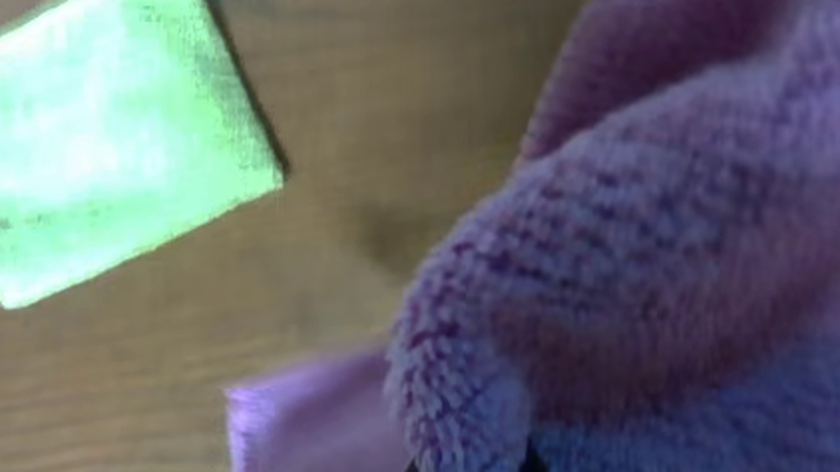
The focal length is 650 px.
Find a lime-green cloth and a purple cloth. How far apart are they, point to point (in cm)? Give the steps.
Lime-green cloth: pixel (96, 140), depth: about 30.6 cm
Purple cloth: pixel (759, 303), depth: about 14.8 cm
Gap across the image: about 25.3 cm
Depth gap = 30.6 - 14.8 = 15.8 cm
Straight-line distance = sqrt(gap across the image^2 + depth gap^2) = sqrt(25.3^2 + 15.8^2) = 29.8 cm
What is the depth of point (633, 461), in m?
0.140
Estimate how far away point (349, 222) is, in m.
0.328
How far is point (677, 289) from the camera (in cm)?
13.7
